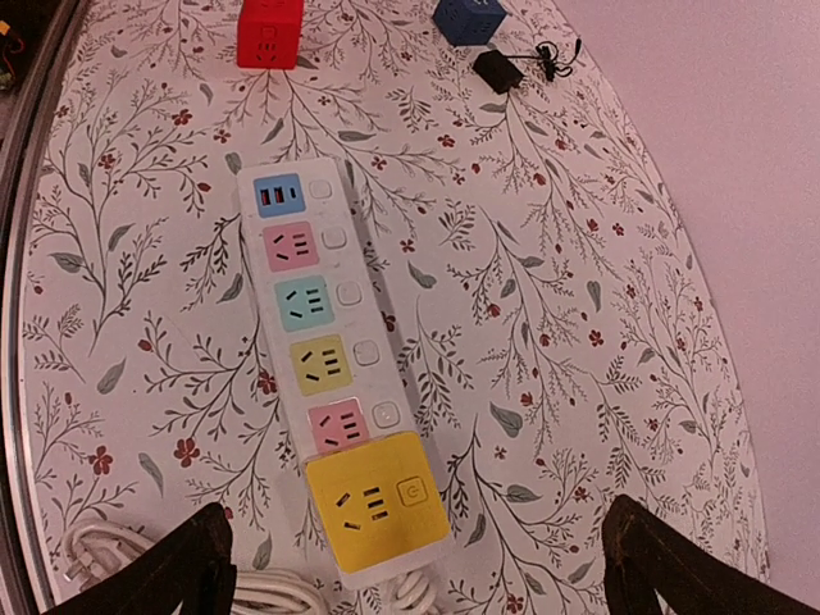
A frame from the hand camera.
**Question:** How far should the end effector advance along its axis to be level with the yellow cube socket at column 374, row 490?
**Answer:** about 7.9 centimeters

**Question:** Give the horizontal offset in the image from the fingertips to the yellow cube socket at column 374, row 490.
**Answer:** left by 1.9 centimeters

**Question:** Measure the gap from the fingertips to the red cube at column 269, row 32.
**Answer:** about 40.1 centimeters

